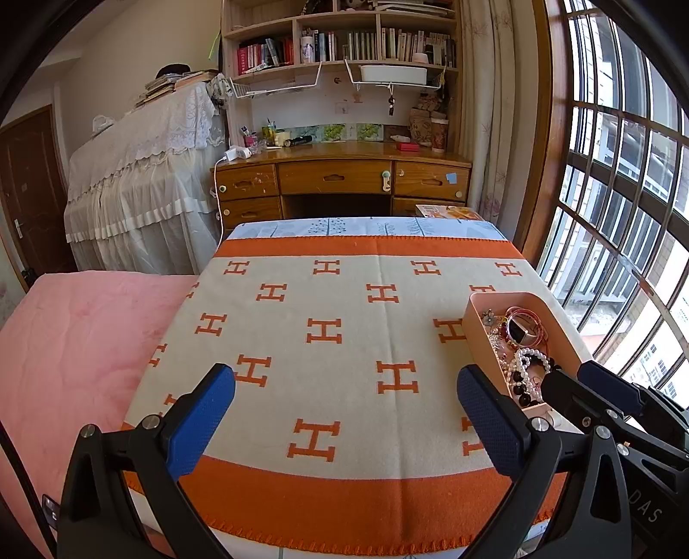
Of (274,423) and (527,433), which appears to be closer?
(527,433)

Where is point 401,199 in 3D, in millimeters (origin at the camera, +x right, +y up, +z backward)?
(254, 400, -1075)

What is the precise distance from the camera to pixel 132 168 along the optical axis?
39.62 inches

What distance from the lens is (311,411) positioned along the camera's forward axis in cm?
25.9

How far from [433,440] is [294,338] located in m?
0.213

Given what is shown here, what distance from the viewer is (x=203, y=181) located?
1134 mm

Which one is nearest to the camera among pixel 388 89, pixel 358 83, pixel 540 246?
pixel 540 246

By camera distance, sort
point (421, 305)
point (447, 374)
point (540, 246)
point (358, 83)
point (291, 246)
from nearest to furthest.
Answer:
point (447, 374) → point (421, 305) → point (291, 246) → point (540, 246) → point (358, 83)

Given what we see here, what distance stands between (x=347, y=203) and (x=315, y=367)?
3.238 ft

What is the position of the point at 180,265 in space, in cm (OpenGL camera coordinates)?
(-91.5, 14.6, -128.4)

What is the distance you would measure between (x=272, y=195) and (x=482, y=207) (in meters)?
0.949

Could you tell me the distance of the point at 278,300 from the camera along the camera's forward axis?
40.0 cm

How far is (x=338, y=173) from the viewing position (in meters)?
1.041

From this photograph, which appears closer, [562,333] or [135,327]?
[562,333]

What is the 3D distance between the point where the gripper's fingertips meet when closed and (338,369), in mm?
179

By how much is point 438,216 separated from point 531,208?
1.222 ft

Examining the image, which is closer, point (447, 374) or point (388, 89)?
point (447, 374)

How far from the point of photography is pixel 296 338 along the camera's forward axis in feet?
1.117

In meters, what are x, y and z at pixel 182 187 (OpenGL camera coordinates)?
(-0.768, 0.501, -1.026)

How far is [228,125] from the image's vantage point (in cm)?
112.9

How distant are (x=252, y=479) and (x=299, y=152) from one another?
125.2cm

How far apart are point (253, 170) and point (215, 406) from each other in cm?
117.4

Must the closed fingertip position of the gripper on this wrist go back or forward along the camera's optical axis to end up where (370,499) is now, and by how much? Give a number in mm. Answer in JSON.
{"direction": "forward", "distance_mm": 52}

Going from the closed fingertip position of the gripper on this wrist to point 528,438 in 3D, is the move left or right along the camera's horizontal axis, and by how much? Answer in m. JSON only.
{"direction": "right", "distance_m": 0.057}

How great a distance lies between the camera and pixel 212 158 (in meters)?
1.142

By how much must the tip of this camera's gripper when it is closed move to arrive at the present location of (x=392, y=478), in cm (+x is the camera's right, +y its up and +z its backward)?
(4.5, -13.8, -6.7)

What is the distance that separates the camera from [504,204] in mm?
946
